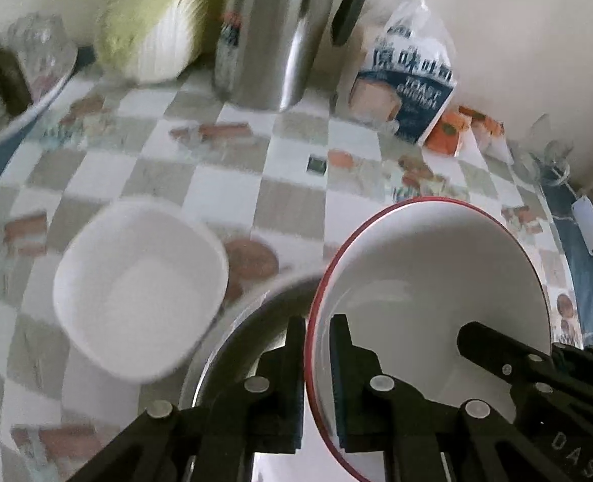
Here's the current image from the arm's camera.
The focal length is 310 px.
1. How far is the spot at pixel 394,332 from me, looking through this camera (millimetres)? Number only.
150
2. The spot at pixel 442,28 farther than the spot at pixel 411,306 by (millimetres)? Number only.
124
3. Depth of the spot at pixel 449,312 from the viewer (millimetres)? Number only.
152
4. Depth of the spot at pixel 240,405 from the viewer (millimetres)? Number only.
71
